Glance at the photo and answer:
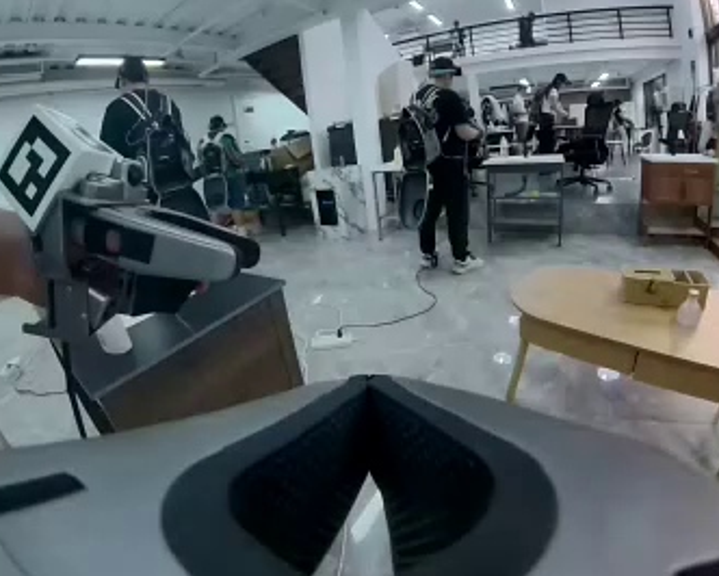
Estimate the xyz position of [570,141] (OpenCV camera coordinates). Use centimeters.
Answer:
(245.3, -160.5, 312.3)

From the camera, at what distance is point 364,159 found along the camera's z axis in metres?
3.707

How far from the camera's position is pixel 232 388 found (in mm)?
787

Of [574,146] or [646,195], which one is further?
[574,146]

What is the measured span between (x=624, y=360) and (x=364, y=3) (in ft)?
13.140

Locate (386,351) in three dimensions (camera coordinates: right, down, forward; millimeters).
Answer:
(148, 355, 1833)

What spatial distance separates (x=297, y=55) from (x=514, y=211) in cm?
383.8

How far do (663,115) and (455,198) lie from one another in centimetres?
771.0

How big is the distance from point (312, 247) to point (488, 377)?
259.9 centimetres

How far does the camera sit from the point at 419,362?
1.712 meters

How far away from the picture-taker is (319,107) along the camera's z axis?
156.76 inches

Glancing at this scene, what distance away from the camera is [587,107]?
306.1cm

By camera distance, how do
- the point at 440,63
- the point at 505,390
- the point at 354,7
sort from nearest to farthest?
the point at 505,390, the point at 440,63, the point at 354,7

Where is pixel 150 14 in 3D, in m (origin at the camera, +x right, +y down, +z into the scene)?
(-2.506, -3.043, 2.620)

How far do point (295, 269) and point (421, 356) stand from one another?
5.752 ft

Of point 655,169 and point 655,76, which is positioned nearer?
point 655,169

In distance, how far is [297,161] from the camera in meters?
4.267

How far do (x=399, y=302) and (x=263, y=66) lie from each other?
468.7 cm

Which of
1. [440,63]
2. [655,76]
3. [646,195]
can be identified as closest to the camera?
[440,63]

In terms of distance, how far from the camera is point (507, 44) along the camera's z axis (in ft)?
21.382

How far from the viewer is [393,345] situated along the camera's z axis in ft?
6.155

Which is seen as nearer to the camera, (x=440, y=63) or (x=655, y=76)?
(x=440, y=63)

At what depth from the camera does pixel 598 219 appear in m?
2.794
